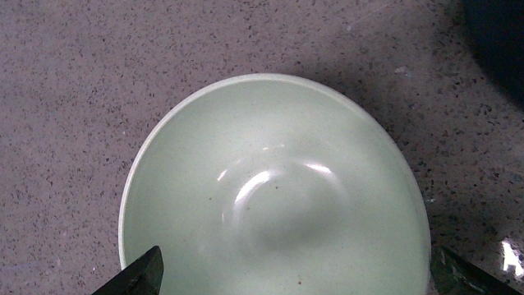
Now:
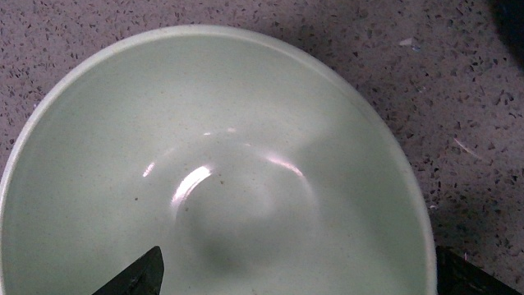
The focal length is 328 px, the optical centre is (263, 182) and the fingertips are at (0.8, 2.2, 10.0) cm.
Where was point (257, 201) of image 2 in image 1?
[304, 202]
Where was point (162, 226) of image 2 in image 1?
[229, 221]
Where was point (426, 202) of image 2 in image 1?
[422, 196]
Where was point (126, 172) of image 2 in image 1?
[204, 177]
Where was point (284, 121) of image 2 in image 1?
[318, 136]
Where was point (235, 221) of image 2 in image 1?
[286, 218]
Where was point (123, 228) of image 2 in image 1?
[200, 221]
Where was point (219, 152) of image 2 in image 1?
[275, 163]
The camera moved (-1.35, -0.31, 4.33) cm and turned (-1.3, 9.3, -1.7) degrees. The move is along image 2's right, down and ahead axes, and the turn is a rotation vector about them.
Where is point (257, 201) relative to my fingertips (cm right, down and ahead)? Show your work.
Match in image 1: (304, 202)
Lens distortion: small
Corrected for the turn = (304, 202) rotated by (1.3, -9.3, 1.7) degrees = (250, 195)
Shift in x = 250 - 257 = -7 px, too small to triangulate
Estimated depth ≈ 13.9 cm
Right of the camera = (x - centre x) · depth / focal length = (257 - 263) · 13.9 / 328 = -0.3 cm
Down from the camera = (y - centre y) · depth / focal length = (201 - 182) · 13.9 / 328 = 0.8 cm
From the fingertips = (right, down, depth) - fingertips = (-0.3, 0.8, 13.9) - (0.8, 2.2, 10.0) = (-1.1, -1.4, 3.9) cm
Between the fingers? no
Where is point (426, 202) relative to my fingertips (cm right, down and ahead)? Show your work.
Match in image 1: (422, 196)
Lens distortion: small
Corrected for the turn = (422, 196) rotated by (1.3, -9.3, 1.7) degrees = (360, 192)
Shift in x = 360 - 426 = -66 px
Pixels from centre = 360 - 263 = 97 px
Depth = (focal length · move right - pixels from centre · move ahead) / shift = (328 · (-1.35) - 97 · 4.33) / (-66) = (-442.8 - 420.01) / (-66) = -862.81 / (-66) = 13.1 cm
Right of the camera = (x - centre x) · depth / focal length = (426 - 263) · 13.1 / 328 = 6.5 cm
Down from the camera = (y - centre y) · depth / focal length = (202 - 182) · 13.1 / 328 = 0.8 cm
From the fingertips = (right, down, depth) - fingertips = (6.5, 0.8, 13.1) - (0.8, 2.2, 10.0) = (5.7, -1.4, 3.1) cm
Between the fingers? no
